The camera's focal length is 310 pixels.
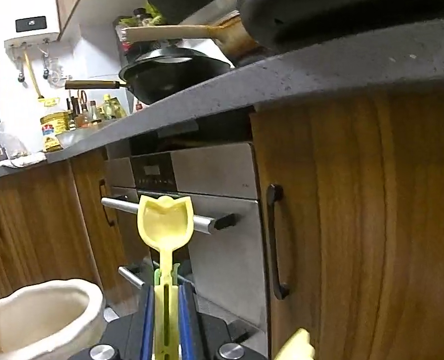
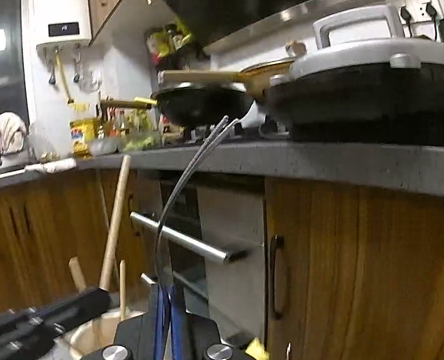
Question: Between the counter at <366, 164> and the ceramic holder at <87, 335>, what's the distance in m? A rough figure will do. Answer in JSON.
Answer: {"value_m": 0.32}

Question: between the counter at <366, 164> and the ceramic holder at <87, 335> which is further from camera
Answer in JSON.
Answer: {"value": "counter"}

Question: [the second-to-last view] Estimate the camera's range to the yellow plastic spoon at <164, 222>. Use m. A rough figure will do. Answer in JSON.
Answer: {"value_m": 0.15}

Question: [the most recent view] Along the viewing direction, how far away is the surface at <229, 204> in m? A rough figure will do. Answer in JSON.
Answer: {"value_m": 0.56}

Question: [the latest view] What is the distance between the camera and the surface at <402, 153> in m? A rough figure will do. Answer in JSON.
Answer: {"value_m": 0.26}

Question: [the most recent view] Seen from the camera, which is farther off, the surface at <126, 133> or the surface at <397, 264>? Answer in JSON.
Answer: {"value": "surface at <126, 133>"}

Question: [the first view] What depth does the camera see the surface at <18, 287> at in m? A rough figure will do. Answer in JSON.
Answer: {"value_m": 1.04}

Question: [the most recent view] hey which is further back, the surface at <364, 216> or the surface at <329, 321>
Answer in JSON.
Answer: {"value": "surface at <329, 321>"}

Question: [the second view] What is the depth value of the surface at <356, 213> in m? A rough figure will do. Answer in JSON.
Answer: {"value_m": 0.34}

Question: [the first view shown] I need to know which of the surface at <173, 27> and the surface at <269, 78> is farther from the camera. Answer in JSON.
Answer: {"value": "surface at <173, 27>"}

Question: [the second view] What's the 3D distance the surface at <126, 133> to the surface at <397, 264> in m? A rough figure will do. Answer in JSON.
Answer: {"value_m": 1.50}

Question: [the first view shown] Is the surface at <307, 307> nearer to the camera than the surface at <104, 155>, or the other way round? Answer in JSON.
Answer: {"value": "surface at <307, 307>"}

